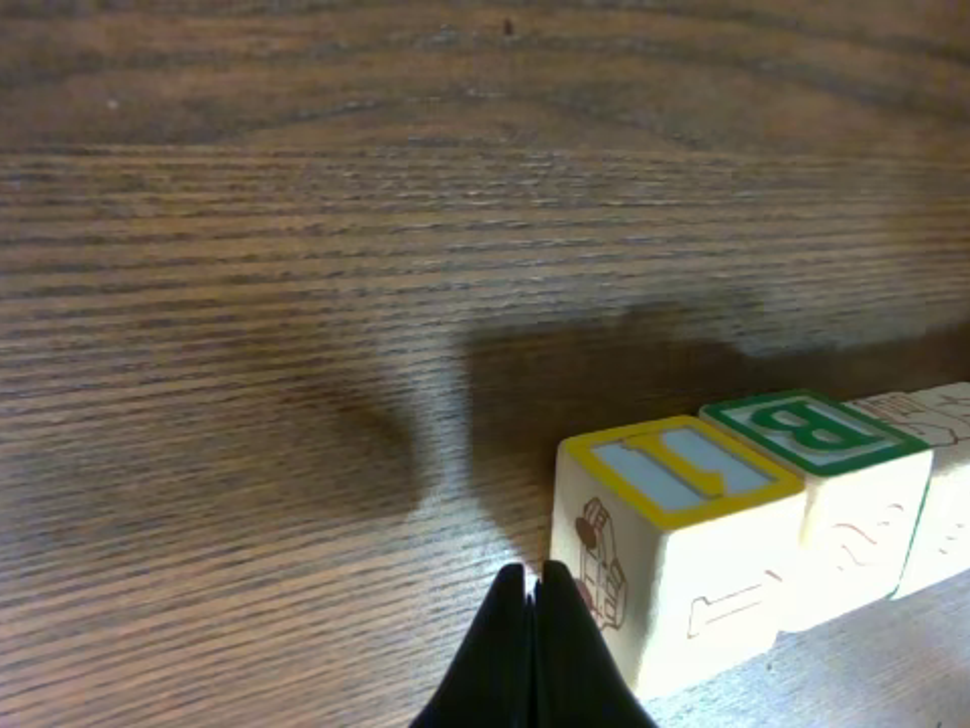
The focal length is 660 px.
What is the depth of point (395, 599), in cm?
10.8
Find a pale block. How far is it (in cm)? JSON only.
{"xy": [680, 506], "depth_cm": 9.4}
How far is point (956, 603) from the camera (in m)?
0.208
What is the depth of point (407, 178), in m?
0.088
